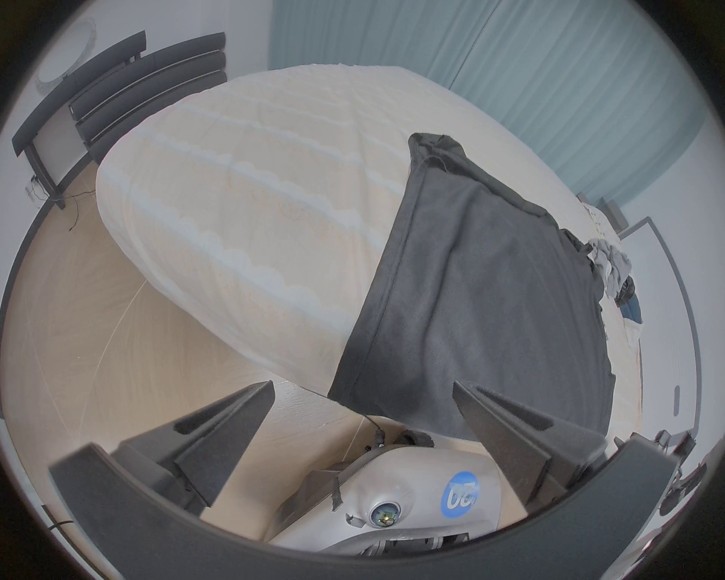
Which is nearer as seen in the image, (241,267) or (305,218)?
(241,267)

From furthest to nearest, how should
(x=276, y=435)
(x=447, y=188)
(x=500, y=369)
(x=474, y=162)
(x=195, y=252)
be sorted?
1. (x=276, y=435)
2. (x=474, y=162)
3. (x=447, y=188)
4. (x=500, y=369)
5. (x=195, y=252)

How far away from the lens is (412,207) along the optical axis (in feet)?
0.563

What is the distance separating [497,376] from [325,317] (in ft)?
0.499

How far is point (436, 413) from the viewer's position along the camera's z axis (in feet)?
0.424

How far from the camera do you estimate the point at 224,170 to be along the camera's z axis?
14.0 centimetres

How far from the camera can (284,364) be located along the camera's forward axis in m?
0.141

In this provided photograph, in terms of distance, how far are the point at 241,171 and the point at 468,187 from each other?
0.261m

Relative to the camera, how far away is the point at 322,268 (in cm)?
13.5

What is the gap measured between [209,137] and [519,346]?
0.399 metres

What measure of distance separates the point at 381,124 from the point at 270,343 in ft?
1.058

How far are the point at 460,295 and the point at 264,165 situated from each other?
21.1 centimetres

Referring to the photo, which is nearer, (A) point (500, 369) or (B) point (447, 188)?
(A) point (500, 369)

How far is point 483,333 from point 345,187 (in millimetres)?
177

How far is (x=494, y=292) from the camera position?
16.5 cm

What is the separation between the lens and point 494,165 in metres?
0.323

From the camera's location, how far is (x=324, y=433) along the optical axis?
1.346 feet

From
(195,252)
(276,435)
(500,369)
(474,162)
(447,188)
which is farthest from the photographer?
(276,435)

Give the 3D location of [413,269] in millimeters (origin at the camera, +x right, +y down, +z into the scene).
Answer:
(40, -16, 149)

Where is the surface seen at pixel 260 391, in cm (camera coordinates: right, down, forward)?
(-4.8, 4.8, 8.0)

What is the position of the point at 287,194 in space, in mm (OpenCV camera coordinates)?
(-62, -80, 148)

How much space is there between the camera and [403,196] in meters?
0.184

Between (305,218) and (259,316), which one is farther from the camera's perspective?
(305,218)
